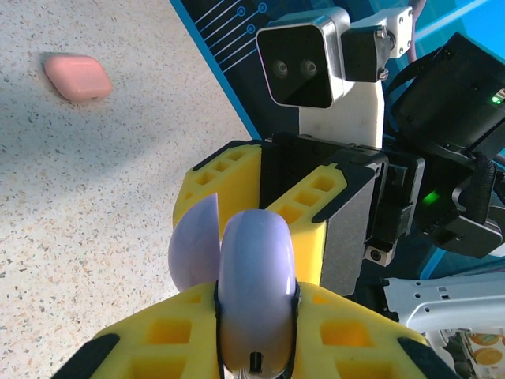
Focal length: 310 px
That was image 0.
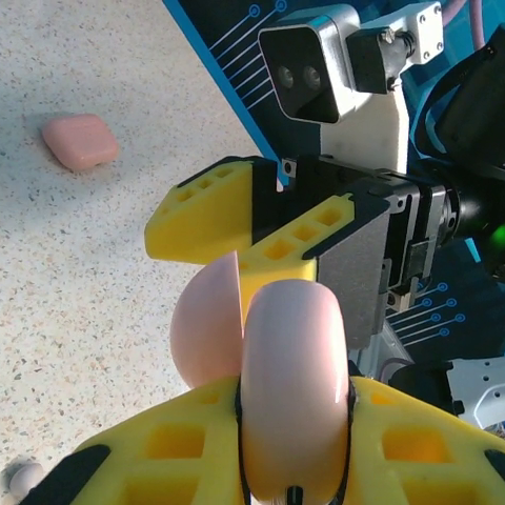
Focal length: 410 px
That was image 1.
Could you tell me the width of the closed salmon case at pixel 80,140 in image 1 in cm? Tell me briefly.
I'd say 5.5 centimeters.
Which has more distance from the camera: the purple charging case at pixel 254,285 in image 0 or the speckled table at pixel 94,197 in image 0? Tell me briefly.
Looks like the speckled table.
